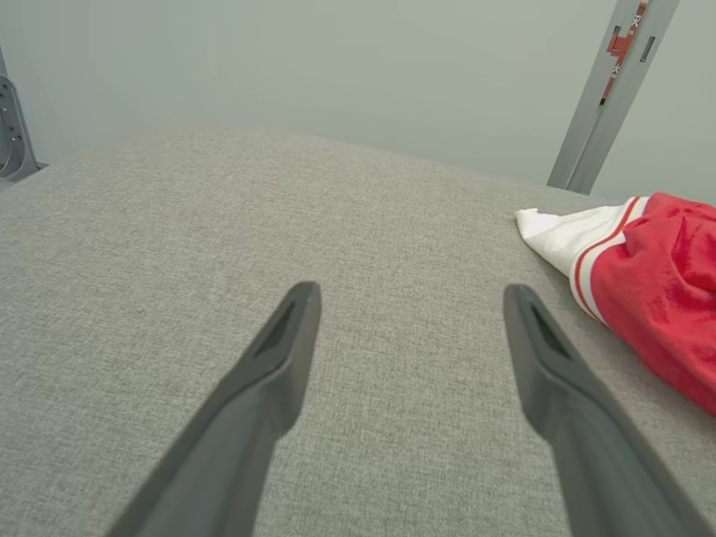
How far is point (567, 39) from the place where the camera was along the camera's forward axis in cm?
62.2

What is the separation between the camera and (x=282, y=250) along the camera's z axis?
0.948ft

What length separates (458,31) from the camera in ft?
2.12

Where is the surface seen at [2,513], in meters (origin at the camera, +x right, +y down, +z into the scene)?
(-0.126, 0.087, 0.166)

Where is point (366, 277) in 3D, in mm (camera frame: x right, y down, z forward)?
(6, 5, 275)

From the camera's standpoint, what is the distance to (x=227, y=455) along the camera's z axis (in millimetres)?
69

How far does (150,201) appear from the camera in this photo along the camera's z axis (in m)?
0.32

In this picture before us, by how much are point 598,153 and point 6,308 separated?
0.76 metres

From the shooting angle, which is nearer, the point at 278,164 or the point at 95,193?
the point at 95,193

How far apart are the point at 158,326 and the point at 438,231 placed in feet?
0.63

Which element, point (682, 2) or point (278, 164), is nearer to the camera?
point (278, 164)

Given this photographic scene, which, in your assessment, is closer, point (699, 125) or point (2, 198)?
point (2, 198)

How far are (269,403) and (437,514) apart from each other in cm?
12.8

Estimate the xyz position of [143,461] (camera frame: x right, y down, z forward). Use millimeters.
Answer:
(-83, 76, 182)

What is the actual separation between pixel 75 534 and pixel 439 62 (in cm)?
69.1

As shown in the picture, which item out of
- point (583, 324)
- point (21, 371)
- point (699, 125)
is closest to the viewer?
point (21, 371)

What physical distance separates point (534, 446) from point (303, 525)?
0.10 metres

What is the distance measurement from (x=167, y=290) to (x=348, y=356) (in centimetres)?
10.6

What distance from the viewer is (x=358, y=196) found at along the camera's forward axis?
1.170 feet

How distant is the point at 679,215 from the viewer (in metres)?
0.24

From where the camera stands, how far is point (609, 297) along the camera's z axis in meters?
0.23

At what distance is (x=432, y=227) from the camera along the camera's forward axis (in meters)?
0.33

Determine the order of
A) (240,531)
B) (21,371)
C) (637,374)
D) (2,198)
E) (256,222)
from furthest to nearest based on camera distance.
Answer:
(2,198), (256,222), (637,374), (21,371), (240,531)
